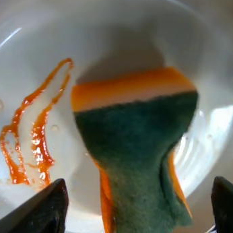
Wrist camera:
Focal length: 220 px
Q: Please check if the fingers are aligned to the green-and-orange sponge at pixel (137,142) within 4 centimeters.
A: Yes
